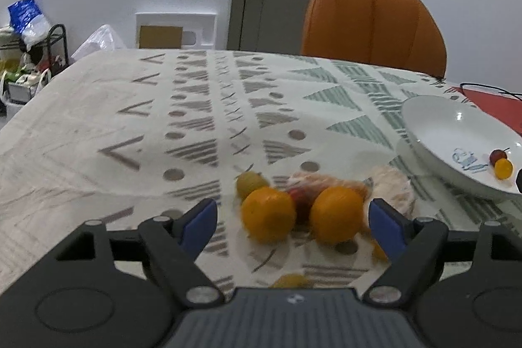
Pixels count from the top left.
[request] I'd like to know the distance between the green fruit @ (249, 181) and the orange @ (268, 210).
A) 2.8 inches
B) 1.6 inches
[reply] B) 1.6 inches
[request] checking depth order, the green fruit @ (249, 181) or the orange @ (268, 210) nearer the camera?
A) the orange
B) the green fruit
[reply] A) the orange
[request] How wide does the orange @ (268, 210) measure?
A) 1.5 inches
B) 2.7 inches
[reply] A) 1.5 inches
